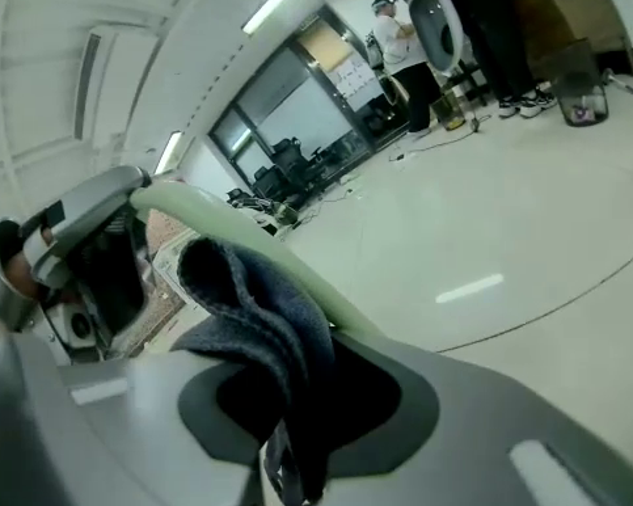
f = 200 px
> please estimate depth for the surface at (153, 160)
~324.8 cm.
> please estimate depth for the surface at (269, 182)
~363.8 cm.
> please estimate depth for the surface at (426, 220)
~58.7 cm.
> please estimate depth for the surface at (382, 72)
~142.8 cm.
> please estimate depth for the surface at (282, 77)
~269.3 cm.
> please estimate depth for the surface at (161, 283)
~319.4 cm.
